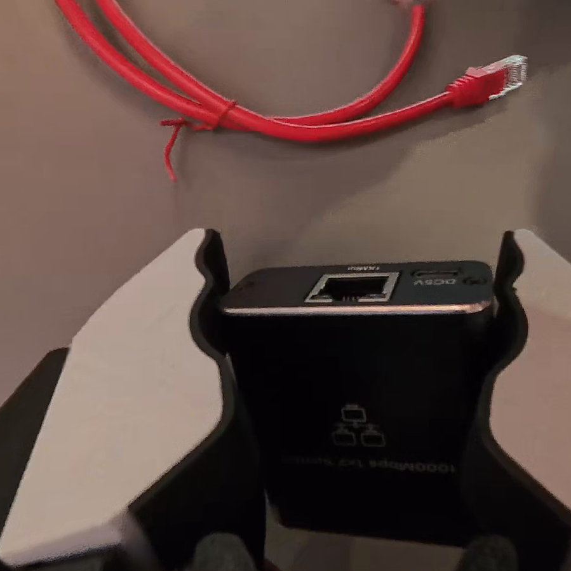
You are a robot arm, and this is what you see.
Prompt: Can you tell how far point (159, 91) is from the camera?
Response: About 0.179 m.

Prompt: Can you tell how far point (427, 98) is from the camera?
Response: About 0.200 m.

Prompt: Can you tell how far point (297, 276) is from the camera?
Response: About 0.106 m.

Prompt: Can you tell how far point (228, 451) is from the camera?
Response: About 0.074 m.

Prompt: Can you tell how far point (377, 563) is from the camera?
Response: About 0.160 m.

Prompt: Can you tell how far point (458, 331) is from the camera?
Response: About 0.083 m.

